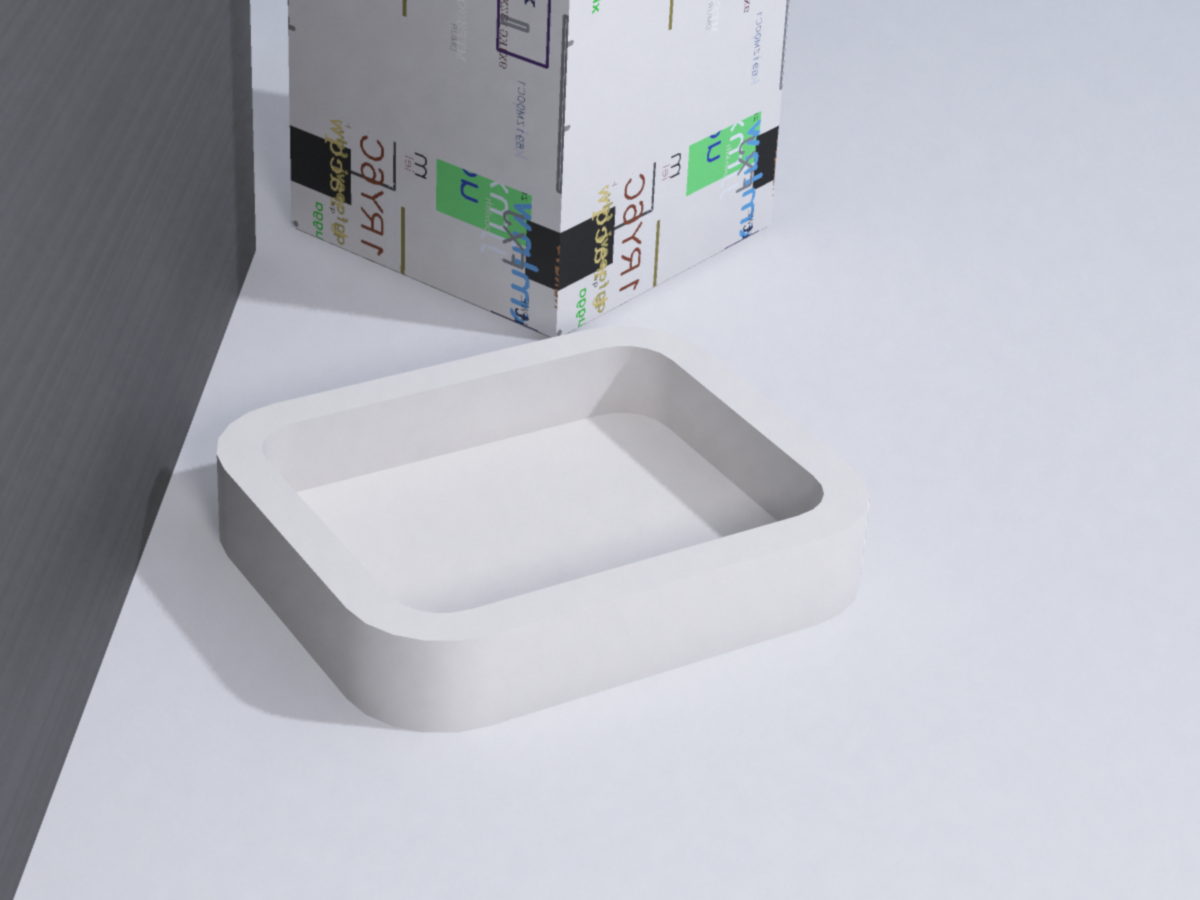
[INFO] measured depth of the tray at (535, 514) (inches): 17.7
[INFO] the point at (875, 258) depth value (inches): 21.5
[INFO] depth at the point at (257, 101) (inches): 23.6
